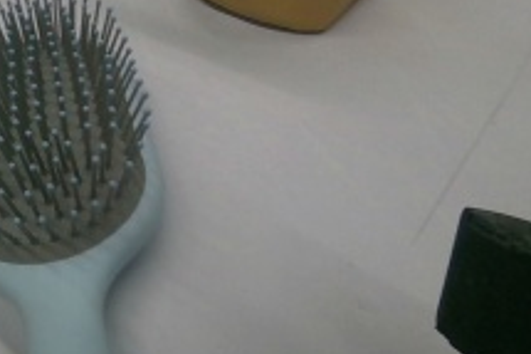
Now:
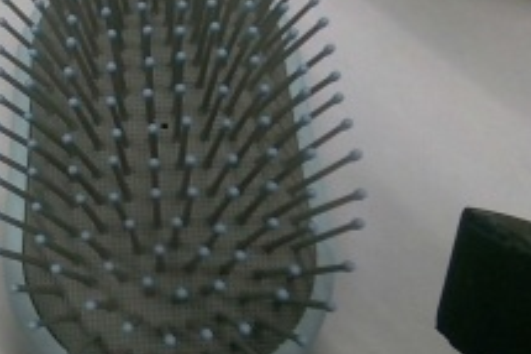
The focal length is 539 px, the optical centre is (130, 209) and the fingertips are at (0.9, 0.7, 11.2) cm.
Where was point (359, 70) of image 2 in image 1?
[185, 89]
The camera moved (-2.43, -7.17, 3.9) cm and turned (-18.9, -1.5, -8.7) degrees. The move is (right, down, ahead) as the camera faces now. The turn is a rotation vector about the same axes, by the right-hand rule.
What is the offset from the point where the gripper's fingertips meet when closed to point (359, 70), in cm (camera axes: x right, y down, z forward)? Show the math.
Same point in image 1: (185, 89)
Lens distortion: small
With the camera's turn undone = (185, 89) rotated by (18.9, 1.5, 8.7) degrees = (243, -108)
Parallax in y = -108 - 70 = -178 px
Pixels from centre = -108 - 209 = -317 px
Depth = (focal length * move down - pixels from centre * move ahead) / parallax = (539 * (-7.17) - (-317) * 3.9) / (-178) = (-3864.63 - (-1236.3)) / (-178) = -2628.33 / (-178) = 14.8 cm
Right of the camera = (x - centre x) * depth / focal length = (359 - 130) * 14.8 / 539 = 6.3 cm
Down from the camera = (y - centre y) * depth / focal length = (70 - 209) * 14.8 / 539 = -3.8 cm
From the fingertips = (right, down, depth) - fingertips = (6.3, -3.8, 14.8) - (0.9, 0.7, 11.2) = (5.4, -4.5, 3.6) cm
Between the fingers? no
